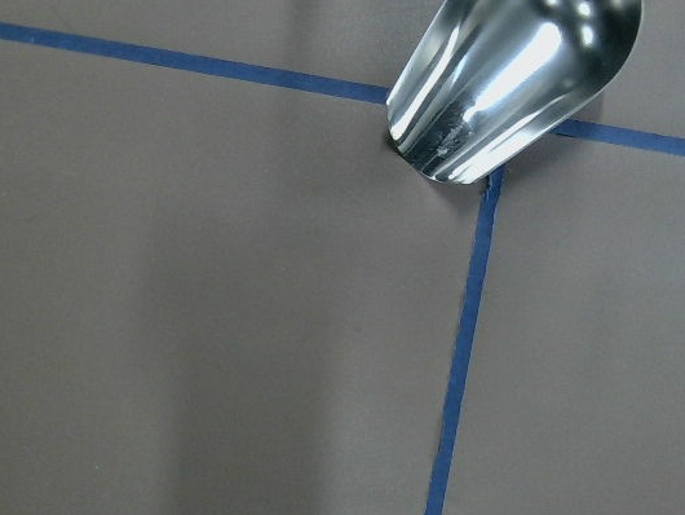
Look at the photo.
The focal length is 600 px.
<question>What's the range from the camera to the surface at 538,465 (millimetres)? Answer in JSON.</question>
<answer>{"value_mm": 350}</answer>
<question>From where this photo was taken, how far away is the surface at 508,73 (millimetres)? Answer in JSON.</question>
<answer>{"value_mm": 329}</answer>
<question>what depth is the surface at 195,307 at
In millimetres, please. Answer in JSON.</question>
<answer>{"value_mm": 363}</answer>
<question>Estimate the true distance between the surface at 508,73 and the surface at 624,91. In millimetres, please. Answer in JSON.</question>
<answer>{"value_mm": 76}</answer>
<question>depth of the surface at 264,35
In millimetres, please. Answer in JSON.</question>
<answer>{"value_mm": 360}</answer>
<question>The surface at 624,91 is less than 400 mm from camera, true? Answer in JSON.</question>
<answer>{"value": true}</answer>
